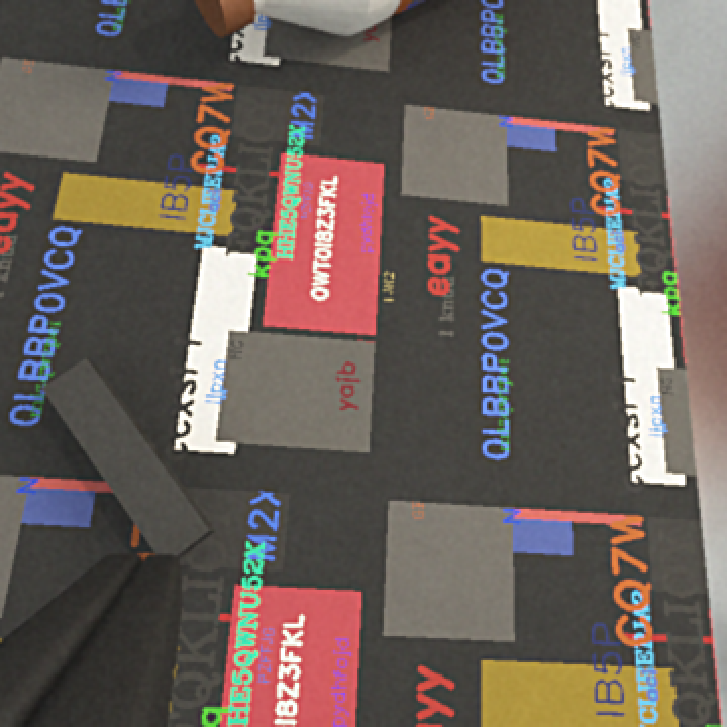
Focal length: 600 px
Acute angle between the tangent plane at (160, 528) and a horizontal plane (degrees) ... 0
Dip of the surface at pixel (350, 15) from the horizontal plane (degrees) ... 80
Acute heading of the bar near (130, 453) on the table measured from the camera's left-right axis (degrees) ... 51
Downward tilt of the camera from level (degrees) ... 73
